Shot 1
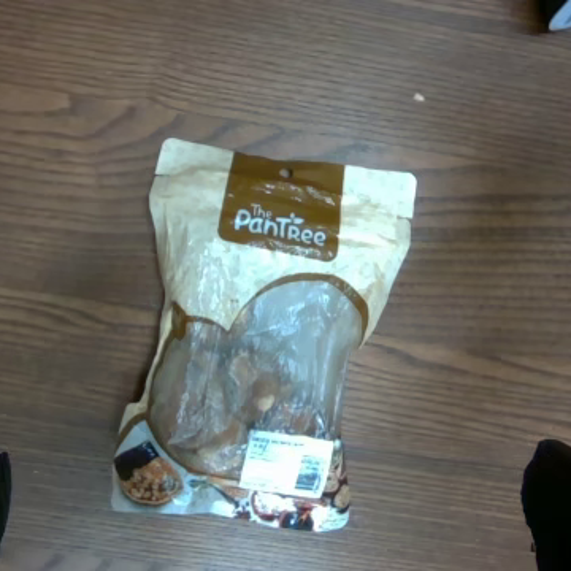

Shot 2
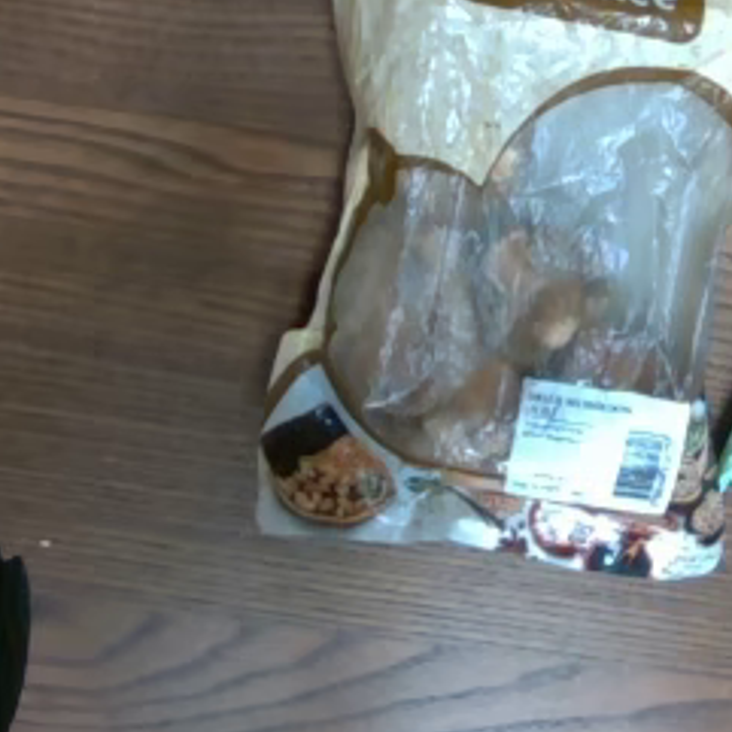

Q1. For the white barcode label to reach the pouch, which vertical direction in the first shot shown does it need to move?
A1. Up

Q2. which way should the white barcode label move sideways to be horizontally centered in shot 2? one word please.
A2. Left

